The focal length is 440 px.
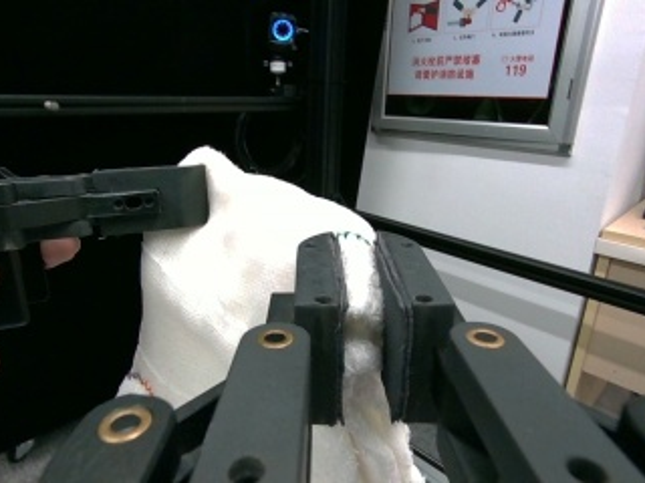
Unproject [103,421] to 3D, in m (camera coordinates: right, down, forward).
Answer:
(-0.027, 0.022, 0.053)

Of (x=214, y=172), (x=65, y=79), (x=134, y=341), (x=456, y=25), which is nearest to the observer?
(x=214, y=172)

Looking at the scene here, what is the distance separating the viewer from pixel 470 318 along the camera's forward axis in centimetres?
138.9

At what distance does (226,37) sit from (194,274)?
3.711ft

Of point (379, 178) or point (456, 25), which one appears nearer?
point (456, 25)

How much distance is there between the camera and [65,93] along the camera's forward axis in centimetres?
91.9

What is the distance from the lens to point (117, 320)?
4.277 ft

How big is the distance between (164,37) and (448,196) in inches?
35.26

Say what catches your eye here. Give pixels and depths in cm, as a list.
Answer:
- towel (224, 272): 16.2 cm

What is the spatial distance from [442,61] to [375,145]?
34.8 cm

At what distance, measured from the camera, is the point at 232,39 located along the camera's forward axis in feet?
3.771

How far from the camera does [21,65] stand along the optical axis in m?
0.851

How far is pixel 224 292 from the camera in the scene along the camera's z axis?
159 millimetres

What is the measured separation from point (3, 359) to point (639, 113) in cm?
172.2

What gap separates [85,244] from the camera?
3.846ft

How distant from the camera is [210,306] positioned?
0.160 meters

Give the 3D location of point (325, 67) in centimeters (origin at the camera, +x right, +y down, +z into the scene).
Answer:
(0.8, -47.8, 119.9)

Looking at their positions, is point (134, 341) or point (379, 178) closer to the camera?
point (134, 341)
